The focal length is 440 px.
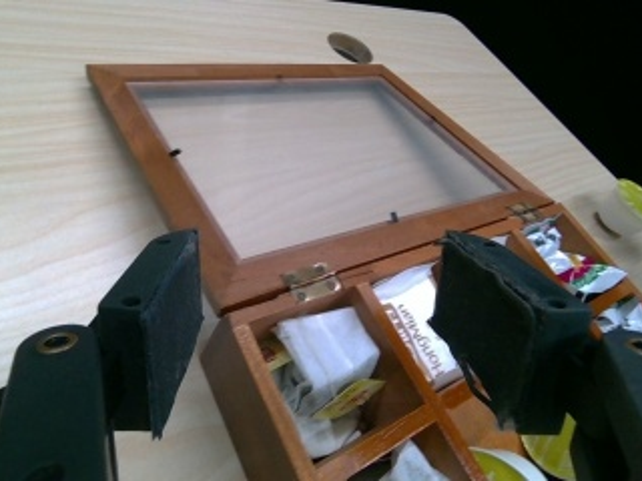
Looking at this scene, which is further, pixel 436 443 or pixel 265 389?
pixel 436 443

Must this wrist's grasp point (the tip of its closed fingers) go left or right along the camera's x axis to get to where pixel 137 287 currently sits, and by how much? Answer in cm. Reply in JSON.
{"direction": "left", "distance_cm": 3.1}

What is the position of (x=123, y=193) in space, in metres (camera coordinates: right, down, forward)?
(-0.109, -0.026, 0.232)

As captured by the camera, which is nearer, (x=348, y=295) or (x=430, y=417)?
(x=430, y=417)

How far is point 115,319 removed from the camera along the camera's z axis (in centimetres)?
6.7

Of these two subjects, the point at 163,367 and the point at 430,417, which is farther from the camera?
the point at 430,417

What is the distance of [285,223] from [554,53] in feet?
2.627

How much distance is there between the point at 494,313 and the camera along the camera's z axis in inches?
3.19

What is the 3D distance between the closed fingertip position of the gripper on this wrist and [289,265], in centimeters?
8.0

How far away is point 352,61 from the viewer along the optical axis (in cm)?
42.4

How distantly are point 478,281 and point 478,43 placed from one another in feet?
1.934

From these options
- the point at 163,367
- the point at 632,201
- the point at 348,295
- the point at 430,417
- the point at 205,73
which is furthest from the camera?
the point at 632,201

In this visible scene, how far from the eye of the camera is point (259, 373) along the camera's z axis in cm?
15.5

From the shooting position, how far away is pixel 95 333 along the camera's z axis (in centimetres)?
6.7

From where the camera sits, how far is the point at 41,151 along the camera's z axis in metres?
0.224

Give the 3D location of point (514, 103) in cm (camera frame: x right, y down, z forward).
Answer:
(22.1, -15.8, 52.0)

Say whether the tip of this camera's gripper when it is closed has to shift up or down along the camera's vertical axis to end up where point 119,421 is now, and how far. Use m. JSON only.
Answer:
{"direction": "down", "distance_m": 0.024}

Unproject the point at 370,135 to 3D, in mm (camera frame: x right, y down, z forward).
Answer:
(39, -86, 363)

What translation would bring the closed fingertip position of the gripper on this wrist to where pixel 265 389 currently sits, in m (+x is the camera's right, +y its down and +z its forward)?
(-0.019, 0.045, 0.039)

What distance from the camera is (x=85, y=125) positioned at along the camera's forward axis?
0.246 metres

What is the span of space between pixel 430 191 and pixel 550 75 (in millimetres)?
667

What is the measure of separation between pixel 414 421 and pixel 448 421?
1.6 centimetres

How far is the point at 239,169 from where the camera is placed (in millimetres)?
277

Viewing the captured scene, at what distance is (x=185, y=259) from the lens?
87 mm

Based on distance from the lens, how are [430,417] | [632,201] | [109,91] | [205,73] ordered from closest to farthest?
[430,417], [109,91], [205,73], [632,201]

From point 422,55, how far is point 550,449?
40.9 cm
